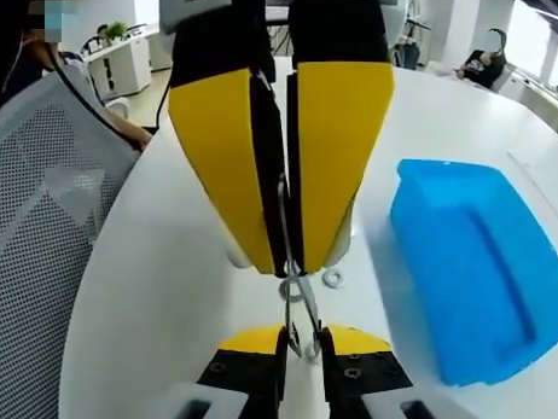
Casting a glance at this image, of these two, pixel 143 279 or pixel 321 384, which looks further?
pixel 143 279

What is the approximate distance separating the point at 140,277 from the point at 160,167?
0.456 feet

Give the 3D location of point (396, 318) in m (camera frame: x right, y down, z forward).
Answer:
(0.076, 0.072, 0.144)

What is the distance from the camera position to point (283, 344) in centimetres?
8.8

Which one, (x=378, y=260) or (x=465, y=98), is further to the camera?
(x=465, y=98)

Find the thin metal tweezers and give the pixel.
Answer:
(302, 308)

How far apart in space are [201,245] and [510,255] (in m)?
0.26

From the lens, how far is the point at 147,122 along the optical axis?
2006mm

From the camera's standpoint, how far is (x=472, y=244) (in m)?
0.18

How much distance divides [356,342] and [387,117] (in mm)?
351

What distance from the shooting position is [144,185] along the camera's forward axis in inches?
9.54

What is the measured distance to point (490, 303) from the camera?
0.447 ft

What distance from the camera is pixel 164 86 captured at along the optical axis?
2.73 meters

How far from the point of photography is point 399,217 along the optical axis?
0.611 ft

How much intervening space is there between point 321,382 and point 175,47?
16.2 centimetres

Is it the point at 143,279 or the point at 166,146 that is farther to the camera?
the point at 166,146

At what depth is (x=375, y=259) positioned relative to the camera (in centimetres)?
17.9

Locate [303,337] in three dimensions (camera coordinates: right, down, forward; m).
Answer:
(0.013, 0.077, 0.140)
